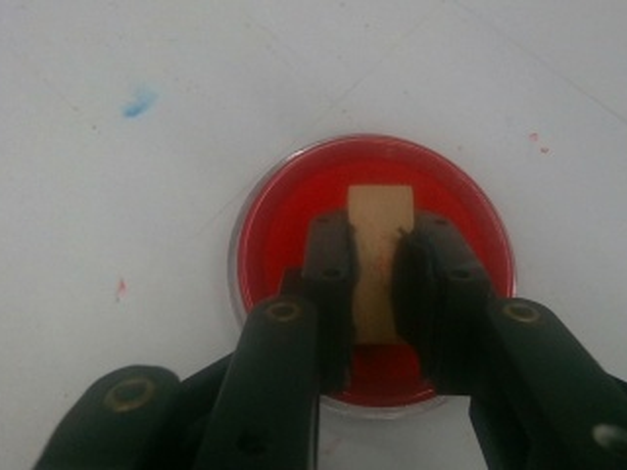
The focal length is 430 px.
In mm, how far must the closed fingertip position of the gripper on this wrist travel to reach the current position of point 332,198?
22

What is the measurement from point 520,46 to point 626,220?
0.254 feet

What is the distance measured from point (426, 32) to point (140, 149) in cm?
11.3

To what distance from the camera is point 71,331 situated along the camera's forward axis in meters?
0.120

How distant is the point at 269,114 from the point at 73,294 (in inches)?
3.17

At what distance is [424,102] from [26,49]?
5.34 inches

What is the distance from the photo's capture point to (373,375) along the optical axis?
0.338 feet

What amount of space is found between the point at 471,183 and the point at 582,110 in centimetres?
7.1

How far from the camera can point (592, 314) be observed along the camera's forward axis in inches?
5.10

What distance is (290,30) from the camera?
6.17 inches

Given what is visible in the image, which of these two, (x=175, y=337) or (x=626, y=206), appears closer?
(x=175, y=337)

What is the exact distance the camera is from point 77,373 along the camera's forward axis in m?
0.117

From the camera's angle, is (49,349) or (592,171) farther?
(592,171)

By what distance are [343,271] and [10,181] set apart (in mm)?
112

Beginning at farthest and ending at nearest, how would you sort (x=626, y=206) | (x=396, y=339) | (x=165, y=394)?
(x=626, y=206) > (x=396, y=339) > (x=165, y=394)

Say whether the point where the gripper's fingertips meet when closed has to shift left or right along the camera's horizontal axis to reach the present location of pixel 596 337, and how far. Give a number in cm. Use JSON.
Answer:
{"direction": "right", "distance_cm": 7.2}

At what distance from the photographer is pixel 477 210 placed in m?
0.120

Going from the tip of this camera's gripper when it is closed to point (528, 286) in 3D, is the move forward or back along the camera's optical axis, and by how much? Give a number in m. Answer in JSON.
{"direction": "forward", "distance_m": 0.019}

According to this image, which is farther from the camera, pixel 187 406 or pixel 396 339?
pixel 396 339

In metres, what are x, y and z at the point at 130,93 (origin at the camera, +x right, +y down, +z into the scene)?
(-0.060, -0.047, 0.144)

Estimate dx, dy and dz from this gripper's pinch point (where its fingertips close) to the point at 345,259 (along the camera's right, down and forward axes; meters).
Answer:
(-0.010, -0.002, -0.029)

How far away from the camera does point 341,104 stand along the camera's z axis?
14.8 cm

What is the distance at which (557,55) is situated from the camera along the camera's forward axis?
16.1cm

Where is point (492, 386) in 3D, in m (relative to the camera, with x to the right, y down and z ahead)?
(0.028, 0.024, 0.065)

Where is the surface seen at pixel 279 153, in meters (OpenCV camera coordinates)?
(-0.011, -0.027, 0.141)

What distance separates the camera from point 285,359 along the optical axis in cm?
6.3

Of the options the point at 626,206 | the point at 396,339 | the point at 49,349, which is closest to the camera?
the point at 396,339
